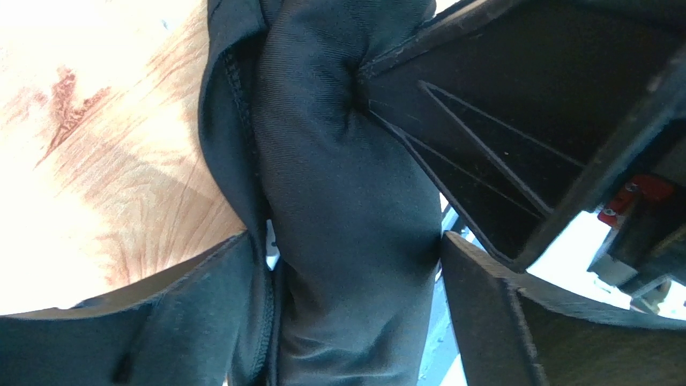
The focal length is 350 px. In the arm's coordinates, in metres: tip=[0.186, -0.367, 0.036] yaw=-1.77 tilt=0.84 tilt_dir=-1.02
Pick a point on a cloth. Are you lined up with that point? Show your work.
Cloth: at (337, 160)
Where the gripper would land if lowered straight down: (346, 240)
Error right in the picture ≈ -0.015 m
Error up in the picture ≈ 0.041 m
Picture right, in the arm's axes = (cos(yaw), sin(yaw)) = (cos(-1.77), sin(-1.77)) = (-0.198, -0.980)
Picture up, in the arm's axes = (-sin(yaw), cos(yaw)) = (0.980, -0.198)
Move = error right × picture right + error up × picture up = -0.015 × (-0.198, -0.980) + 0.041 × (0.980, -0.198) = (0.043, 0.007) m
New position = tip + move = (0.186, -0.367) + (0.043, 0.007) = (0.229, -0.360) m
Distance to move = √(0.043² + 0.007²) = 0.044 m
Lined up (within 0.02 m)? 0.044 ≥ 0.02, so no
